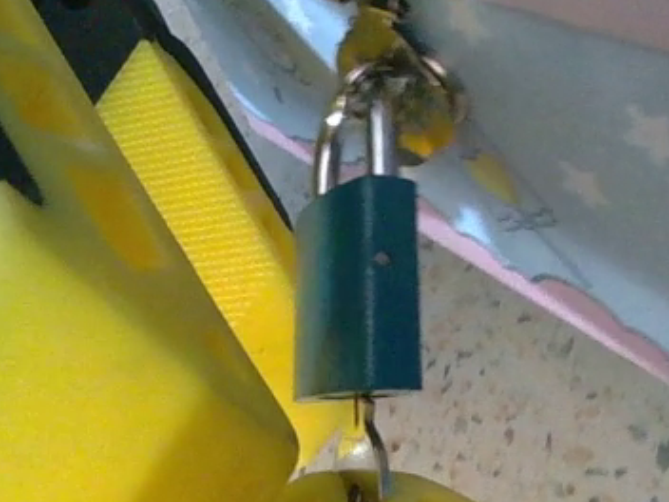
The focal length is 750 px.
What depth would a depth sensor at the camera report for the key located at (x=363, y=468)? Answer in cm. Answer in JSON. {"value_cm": 8.6}
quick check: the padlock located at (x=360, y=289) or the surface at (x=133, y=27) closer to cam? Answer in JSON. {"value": "padlock located at (x=360, y=289)"}
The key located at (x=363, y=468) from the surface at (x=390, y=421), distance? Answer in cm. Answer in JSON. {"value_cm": 6.9}
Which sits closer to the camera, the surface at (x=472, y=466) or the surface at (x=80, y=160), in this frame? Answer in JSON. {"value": "surface at (x=80, y=160)"}
